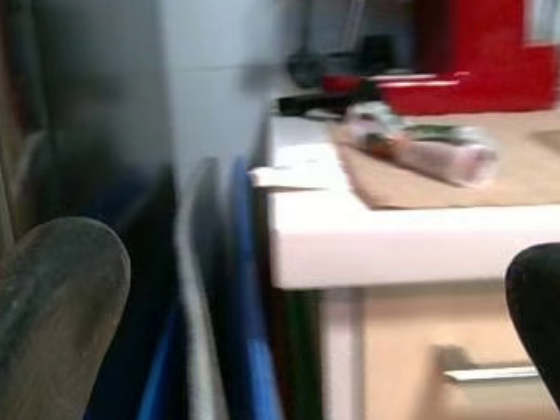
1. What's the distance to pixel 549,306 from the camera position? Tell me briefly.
In this image, the depth of pixel 549,306 is roughly 9.4 centimeters.
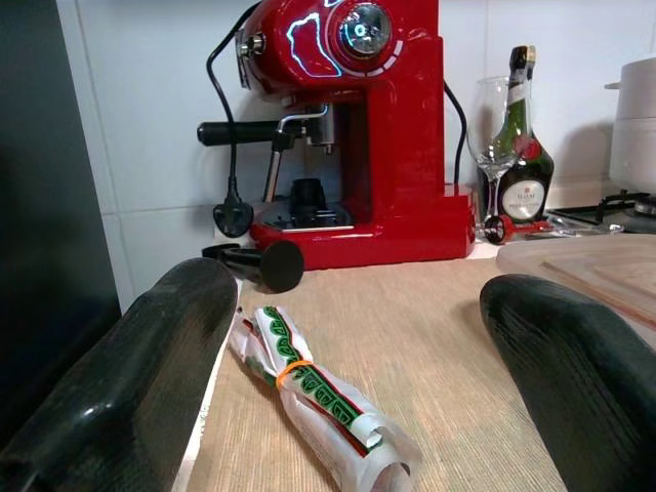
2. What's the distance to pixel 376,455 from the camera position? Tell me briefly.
In this image, the depth of pixel 376,455 is roughly 15.5 centimeters.
